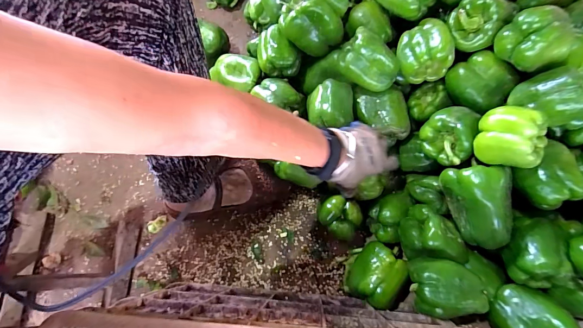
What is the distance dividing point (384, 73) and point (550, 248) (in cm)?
34.1

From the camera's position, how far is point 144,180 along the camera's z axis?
2.176ft

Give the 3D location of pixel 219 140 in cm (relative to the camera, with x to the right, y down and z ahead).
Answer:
(-6.4, -2.1, 28.9)

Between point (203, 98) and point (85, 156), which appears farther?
point (85, 156)

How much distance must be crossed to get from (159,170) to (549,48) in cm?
56.5

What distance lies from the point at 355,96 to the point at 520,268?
354 millimetres

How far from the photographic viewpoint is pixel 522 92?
46.1 centimetres

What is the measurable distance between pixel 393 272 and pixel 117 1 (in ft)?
1.647

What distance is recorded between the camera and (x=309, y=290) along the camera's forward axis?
59.5 centimetres

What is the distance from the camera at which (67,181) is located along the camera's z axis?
0.670m

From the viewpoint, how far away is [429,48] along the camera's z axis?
49.3 cm

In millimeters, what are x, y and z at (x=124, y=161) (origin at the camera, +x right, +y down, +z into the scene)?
(-350, -5, 681)

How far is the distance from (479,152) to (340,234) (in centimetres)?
24.3

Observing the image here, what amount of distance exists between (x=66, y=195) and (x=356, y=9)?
0.668 m

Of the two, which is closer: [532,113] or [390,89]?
[532,113]

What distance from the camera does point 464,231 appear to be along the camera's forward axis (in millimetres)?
493

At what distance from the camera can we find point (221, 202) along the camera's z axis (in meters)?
0.584

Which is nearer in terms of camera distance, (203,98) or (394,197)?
(203,98)

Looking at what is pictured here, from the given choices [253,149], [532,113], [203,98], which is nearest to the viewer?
[203,98]

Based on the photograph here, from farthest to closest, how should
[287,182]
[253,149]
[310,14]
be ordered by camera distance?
[287,182]
[310,14]
[253,149]

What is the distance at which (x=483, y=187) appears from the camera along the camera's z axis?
0.455 meters

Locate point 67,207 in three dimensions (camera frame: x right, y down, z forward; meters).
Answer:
(-0.454, 0.089, 0.659)

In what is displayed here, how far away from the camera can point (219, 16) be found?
2.448ft
